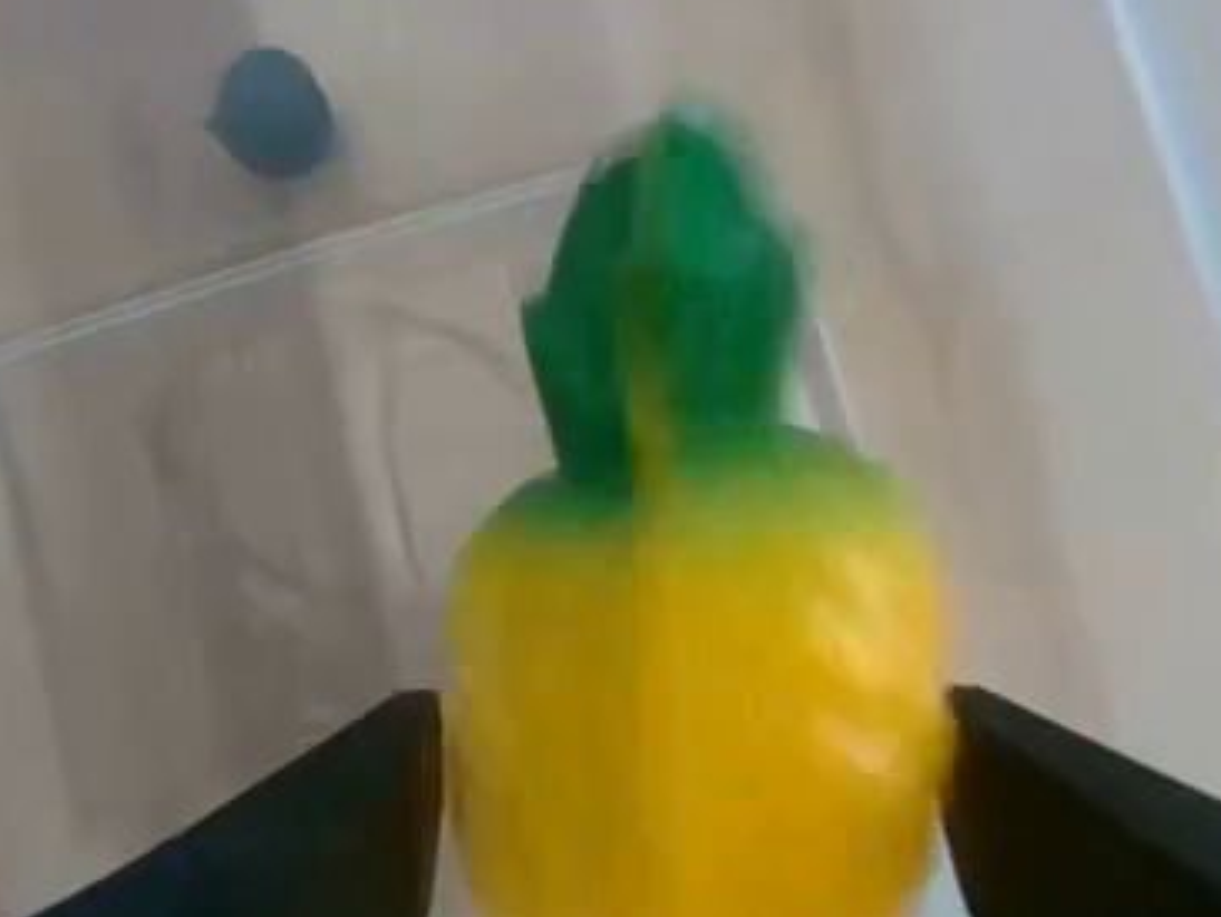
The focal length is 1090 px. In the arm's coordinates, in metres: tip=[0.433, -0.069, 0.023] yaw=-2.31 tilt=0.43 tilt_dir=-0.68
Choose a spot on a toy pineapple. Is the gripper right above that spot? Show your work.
Toy pineapple: pixel (694, 711)
Spot straight below the gripper: (696, 737)
Gap right in the image ~ -0.002 m
Gap up in the image ~ 0.004 m
Image right, in the arm's axes = (cos(yaw), sin(yaw)) = (cos(-2.31), sin(-2.31)) = (-0.674, -0.739)
Image up, in the arm's axes = (-sin(yaw), cos(yaw)) = (0.739, -0.674)
Move = gap right * image right + gap up * image up = -0.002 * (-0.674, -0.739) + 0.004 * (0.739, -0.674) = (0.004, -0.001) m
Goal = tip + move = (0.433, -0.069) + (0.004, -0.001) = (0.437, -0.070) m
Length of the move = sqrt(0.004**2 + (-0.001)**2) = 0.004 m
Lined up (within 0.02 m)? 0.004 < 0.02, so yes
